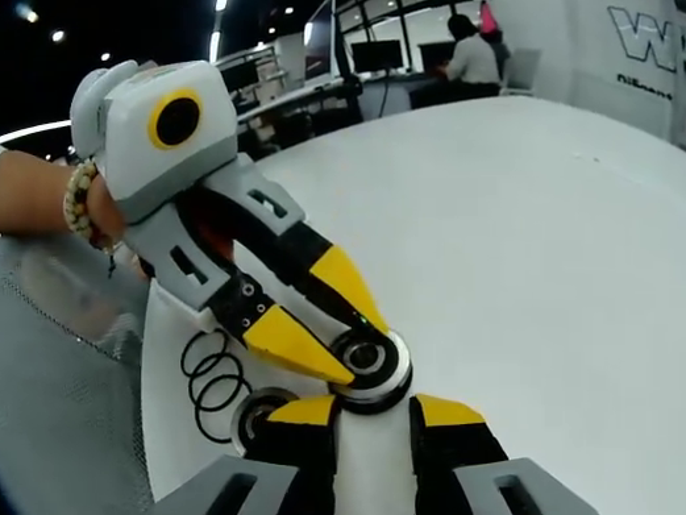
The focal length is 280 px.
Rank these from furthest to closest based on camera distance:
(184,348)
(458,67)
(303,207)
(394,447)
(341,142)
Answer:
1. (458,67)
2. (341,142)
3. (303,207)
4. (184,348)
5. (394,447)

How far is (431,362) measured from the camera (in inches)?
5.17

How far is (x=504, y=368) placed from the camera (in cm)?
11.5

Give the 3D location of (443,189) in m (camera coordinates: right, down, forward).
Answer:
(0.103, -0.072, 0.270)

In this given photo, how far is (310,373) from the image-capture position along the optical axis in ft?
0.351

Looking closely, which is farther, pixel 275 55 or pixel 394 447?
pixel 275 55

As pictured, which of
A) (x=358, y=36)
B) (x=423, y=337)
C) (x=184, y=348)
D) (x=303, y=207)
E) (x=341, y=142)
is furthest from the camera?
(x=358, y=36)

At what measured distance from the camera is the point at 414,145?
1.320 feet

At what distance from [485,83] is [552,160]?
1741mm

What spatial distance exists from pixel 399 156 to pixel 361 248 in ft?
0.702

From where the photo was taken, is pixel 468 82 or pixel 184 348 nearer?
pixel 184 348

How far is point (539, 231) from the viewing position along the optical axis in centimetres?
18.6

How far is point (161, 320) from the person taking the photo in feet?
0.698

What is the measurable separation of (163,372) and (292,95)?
61.6 centimetres

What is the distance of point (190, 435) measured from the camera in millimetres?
123

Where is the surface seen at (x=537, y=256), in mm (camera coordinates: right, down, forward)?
(140, -1, 166)

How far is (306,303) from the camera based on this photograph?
7.41 inches

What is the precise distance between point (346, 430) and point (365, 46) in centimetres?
285.0

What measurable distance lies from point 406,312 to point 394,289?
0.87 inches

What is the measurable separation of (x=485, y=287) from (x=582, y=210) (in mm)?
157

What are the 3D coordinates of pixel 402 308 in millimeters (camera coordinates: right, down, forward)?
(36, 31, 165)

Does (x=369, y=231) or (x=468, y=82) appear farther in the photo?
(x=468, y=82)

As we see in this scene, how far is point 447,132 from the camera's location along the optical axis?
437mm
